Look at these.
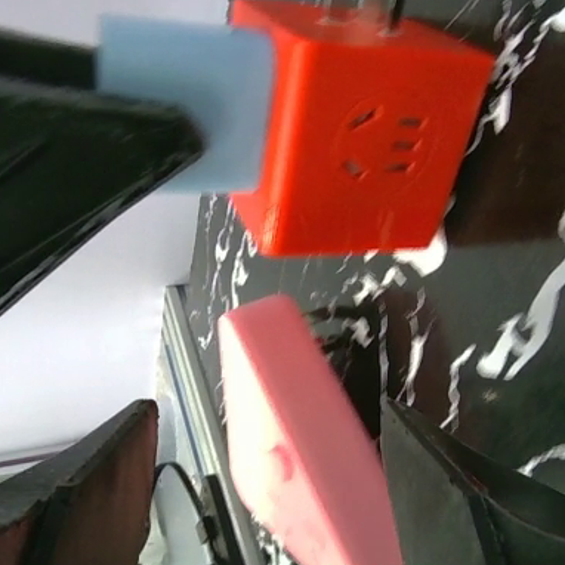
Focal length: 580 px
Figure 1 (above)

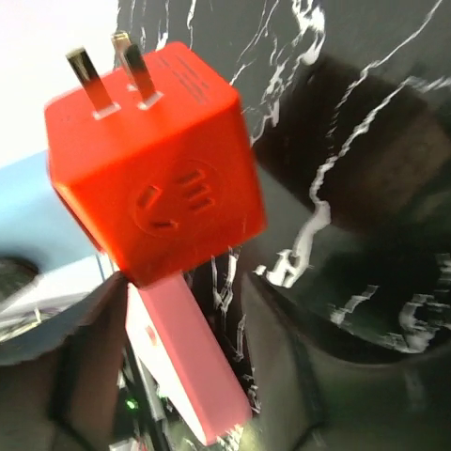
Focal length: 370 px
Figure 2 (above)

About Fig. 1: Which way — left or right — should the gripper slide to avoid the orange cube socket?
left
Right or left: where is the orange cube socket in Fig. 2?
left
